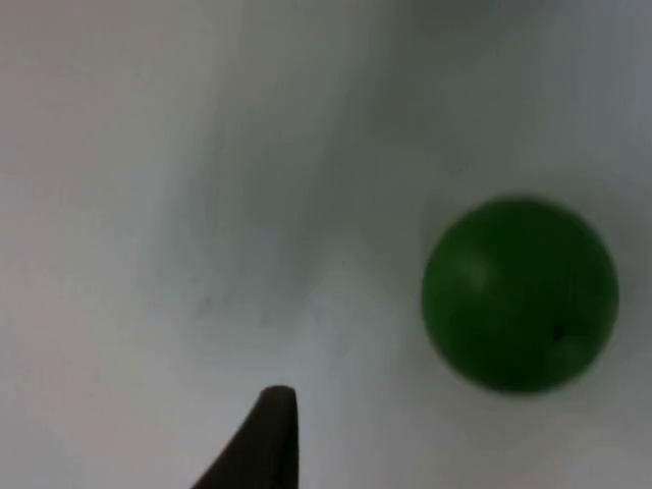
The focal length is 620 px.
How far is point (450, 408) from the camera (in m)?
0.172
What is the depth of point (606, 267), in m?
0.144
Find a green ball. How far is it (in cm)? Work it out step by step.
Location: (522, 293)
Opposite edges: (422, 294), (617, 294)
Size in the image = 617 − 422 = 195 px
Physical size ≈ 4.4 cm
Distance = focal length × physical size ÷ size in the image = 620 × 4.4 ÷ 195 = 14.0 cm
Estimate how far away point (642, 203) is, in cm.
16.8
